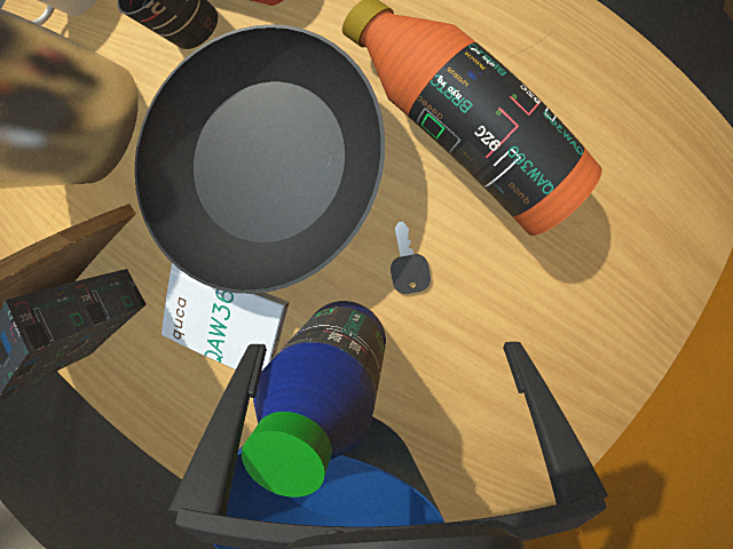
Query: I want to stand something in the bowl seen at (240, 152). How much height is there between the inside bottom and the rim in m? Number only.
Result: 0.033
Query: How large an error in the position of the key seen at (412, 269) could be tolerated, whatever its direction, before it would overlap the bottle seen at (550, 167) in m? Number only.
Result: 0.050
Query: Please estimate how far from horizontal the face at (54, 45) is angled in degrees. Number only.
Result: 88
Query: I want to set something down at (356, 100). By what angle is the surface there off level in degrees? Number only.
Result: 53
